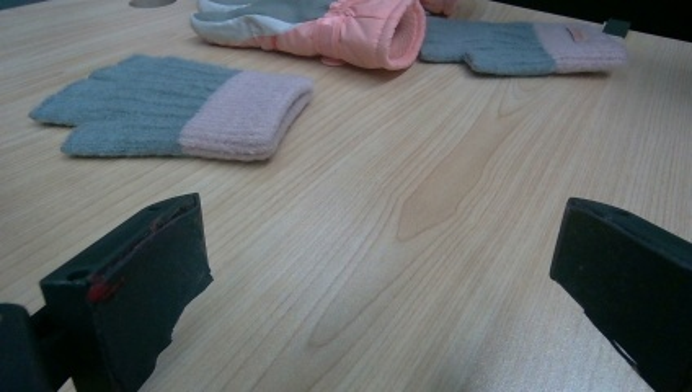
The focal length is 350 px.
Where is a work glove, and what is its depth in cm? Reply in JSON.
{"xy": [364, 33], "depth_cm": 23.9}
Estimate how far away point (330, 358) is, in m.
0.12
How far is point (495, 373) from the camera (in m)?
0.12
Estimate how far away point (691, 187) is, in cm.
18.5
